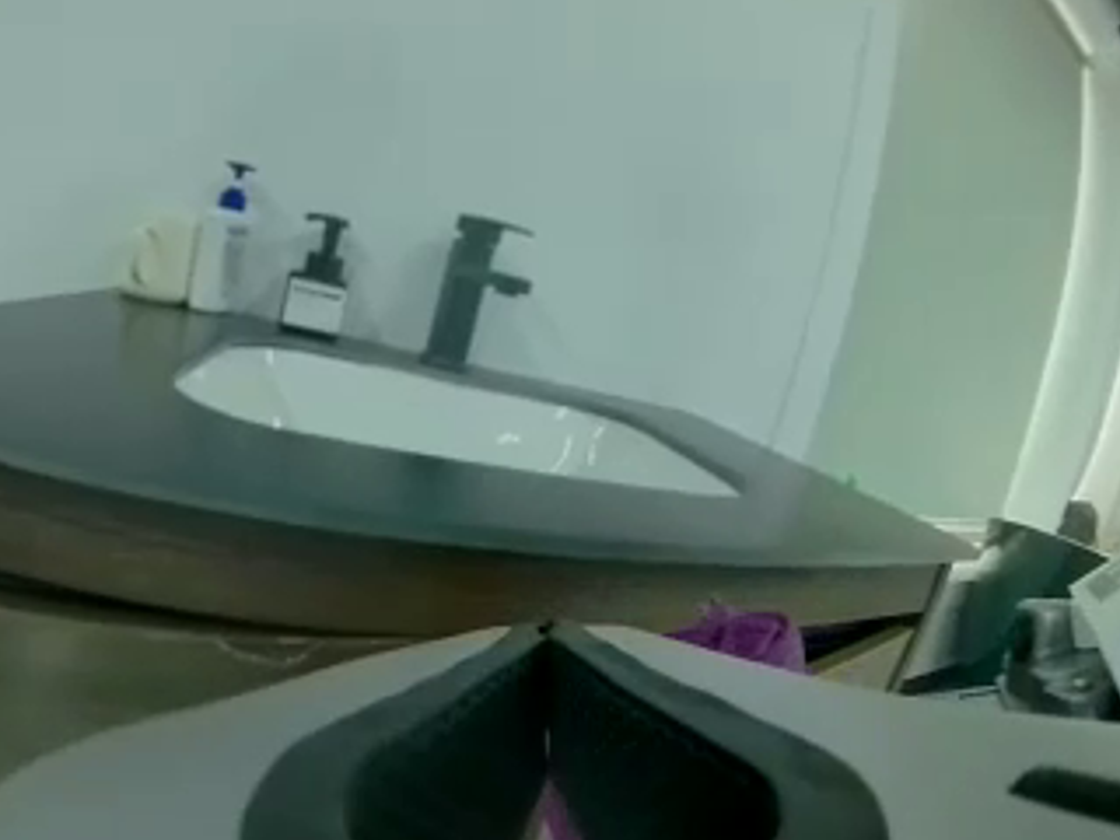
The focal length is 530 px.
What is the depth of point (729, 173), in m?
0.778
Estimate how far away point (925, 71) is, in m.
1.050
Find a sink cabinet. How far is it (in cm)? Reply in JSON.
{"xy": [127, 603], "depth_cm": 19.1}
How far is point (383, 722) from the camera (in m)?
0.067
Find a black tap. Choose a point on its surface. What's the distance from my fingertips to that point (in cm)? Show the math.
Where the fingertips would meet: pixel (561, 604), depth ≈ 11.0 cm
Black tap: pixel (477, 288), depth ≈ 61.7 cm
Forward = object depth − fingertip depth = 61.7 − 11.0 = 50.7 cm
Right of the fingertips ≈ -6.4 cm
Down from the fingertips ≈ -13.9 cm
Distance = √(forward² + right² + down²) = √(50.7² + (-6.4)² + (-13.9)²) = 53.0 cm
